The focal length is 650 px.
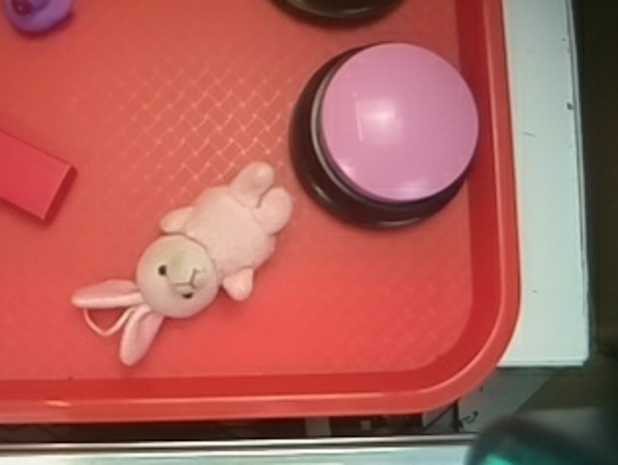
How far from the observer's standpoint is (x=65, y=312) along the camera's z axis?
0.280 metres

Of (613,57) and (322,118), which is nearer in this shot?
(322,118)

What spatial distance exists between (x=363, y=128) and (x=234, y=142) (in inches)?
2.46

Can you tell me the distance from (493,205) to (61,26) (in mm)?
218

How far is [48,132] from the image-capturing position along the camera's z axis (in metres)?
0.293

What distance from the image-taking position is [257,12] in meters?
0.317

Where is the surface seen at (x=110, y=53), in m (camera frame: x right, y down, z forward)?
(-0.093, -0.085, 0.303)

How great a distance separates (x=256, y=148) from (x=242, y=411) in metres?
0.121

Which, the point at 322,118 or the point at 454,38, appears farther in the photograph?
the point at 454,38

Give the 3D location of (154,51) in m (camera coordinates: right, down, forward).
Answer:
(-0.072, -0.086, 0.306)

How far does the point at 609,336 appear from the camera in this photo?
0.354m

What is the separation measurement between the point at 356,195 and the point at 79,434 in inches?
6.33

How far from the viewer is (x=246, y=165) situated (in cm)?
30.4

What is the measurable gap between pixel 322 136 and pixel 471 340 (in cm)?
11.5

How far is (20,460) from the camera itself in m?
0.260

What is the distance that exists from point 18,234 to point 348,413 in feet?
0.553

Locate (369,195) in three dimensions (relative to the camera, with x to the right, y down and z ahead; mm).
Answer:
(26, -16, 282)

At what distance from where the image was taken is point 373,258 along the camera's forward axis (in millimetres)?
307

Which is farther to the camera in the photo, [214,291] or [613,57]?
[613,57]

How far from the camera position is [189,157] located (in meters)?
0.301

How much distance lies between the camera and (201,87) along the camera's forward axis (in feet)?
1.007
